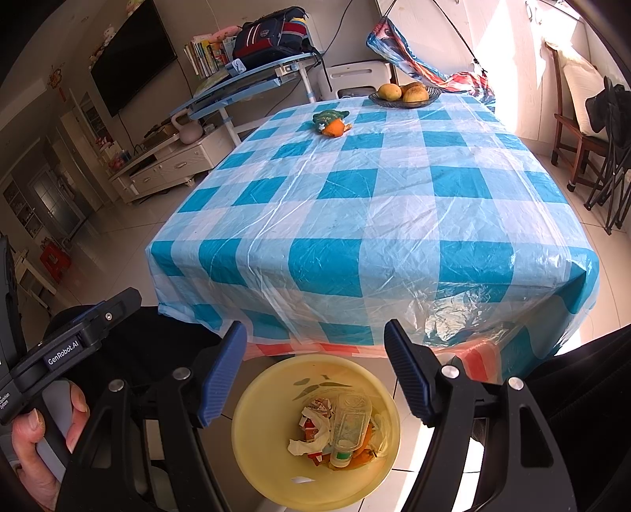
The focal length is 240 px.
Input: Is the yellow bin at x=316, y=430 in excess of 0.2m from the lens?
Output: Yes.
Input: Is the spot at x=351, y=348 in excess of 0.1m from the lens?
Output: Yes.
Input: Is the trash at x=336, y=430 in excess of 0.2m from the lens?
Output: Yes.
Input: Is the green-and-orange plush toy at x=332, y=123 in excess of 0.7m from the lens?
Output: No.
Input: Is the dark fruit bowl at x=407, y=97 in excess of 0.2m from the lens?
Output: Yes.
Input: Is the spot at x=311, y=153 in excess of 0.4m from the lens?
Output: No.
